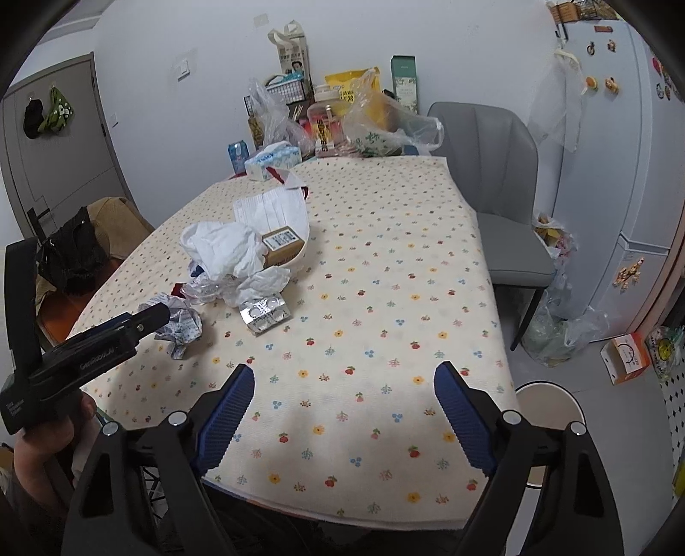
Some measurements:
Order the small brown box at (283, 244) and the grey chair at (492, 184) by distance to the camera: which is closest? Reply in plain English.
Measured from the camera, the closer of the small brown box at (283, 244) and the grey chair at (492, 184) is the small brown box.
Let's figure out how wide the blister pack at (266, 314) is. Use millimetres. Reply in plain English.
In reality, the blister pack at (266, 314) is 29 millimetres wide.
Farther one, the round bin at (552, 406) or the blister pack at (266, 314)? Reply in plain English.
When the round bin at (552, 406) and the blister pack at (266, 314) are compared by camera distance, the farther is the round bin.
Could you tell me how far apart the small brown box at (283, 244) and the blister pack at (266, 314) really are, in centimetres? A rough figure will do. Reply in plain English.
The actual distance between the small brown box at (283, 244) and the blister pack at (266, 314) is close to 7 centimetres.
